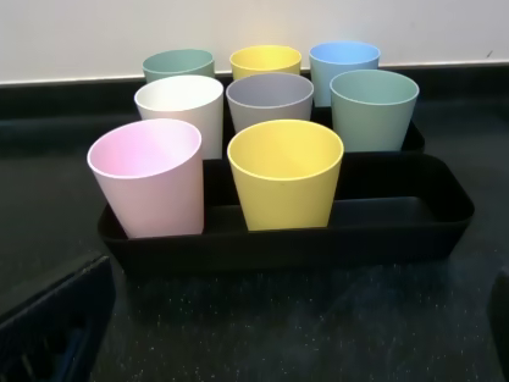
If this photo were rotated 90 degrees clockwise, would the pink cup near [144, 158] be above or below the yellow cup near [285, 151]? above
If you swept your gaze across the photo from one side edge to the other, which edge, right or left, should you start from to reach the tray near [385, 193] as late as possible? left
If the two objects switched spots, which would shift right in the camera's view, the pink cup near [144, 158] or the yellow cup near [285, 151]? the pink cup
